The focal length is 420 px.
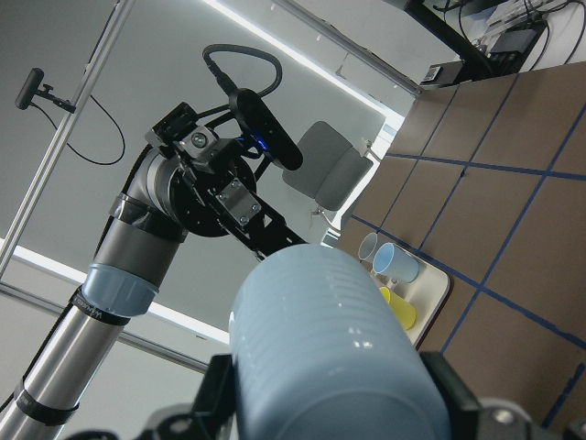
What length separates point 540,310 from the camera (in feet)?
2.157

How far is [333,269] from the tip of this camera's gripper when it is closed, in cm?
4.0

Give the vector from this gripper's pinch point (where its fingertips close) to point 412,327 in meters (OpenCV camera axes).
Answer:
(0.233, 0.176, 0.744)

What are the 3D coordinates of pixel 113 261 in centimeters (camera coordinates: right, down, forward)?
(-19.1, 4.6, 43.8)

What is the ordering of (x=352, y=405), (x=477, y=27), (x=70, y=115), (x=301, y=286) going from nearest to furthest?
1. (x=352, y=405)
2. (x=301, y=286)
3. (x=70, y=115)
4. (x=477, y=27)

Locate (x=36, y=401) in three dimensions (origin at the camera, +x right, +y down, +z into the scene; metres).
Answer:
(-0.303, 0.213, 0.486)

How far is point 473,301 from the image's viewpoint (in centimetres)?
79.3

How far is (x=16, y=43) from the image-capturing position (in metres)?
2.108

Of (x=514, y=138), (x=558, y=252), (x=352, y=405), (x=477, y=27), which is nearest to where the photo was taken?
(x=352, y=405)

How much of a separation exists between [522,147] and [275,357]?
2.917 feet

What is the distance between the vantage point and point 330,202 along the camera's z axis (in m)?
2.499

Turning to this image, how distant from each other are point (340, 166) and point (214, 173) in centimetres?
222.3

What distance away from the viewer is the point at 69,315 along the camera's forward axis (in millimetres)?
483

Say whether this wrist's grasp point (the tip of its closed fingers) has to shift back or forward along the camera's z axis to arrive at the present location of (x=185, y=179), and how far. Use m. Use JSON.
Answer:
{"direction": "forward", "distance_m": 0.168}

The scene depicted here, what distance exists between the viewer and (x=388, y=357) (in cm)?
12.1

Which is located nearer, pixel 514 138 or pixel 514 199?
pixel 514 199

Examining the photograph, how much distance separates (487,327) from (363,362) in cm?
70.7

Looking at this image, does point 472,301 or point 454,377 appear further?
point 472,301

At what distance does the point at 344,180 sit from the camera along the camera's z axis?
2.451 m

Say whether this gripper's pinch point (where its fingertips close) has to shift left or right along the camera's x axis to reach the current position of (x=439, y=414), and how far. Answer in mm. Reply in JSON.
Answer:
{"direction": "right", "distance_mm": 29}

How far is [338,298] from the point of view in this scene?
146 millimetres

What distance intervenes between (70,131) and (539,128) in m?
1.246

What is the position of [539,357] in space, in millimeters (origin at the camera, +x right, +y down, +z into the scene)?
(356, 208, 622)

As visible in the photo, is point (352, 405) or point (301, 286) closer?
point (352, 405)

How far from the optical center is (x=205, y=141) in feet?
0.899

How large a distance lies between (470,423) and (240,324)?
85mm

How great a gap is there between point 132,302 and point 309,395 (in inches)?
14.96
